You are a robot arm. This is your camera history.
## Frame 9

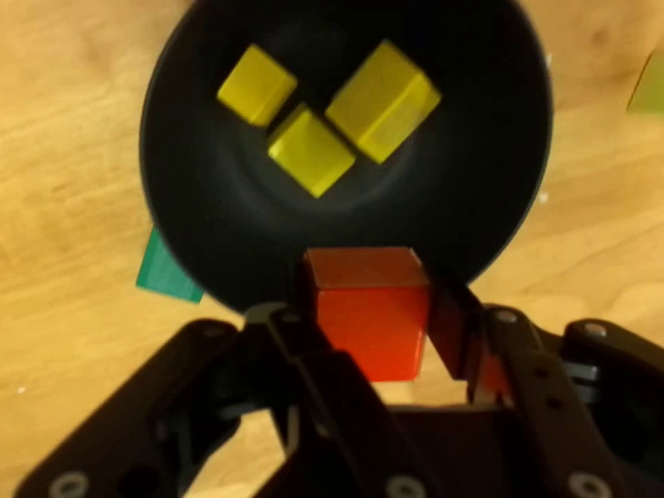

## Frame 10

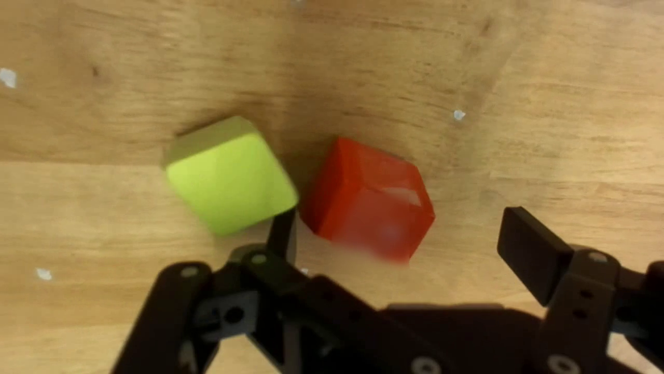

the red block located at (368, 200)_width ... 0.05m
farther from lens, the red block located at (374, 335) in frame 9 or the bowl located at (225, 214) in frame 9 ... the bowl
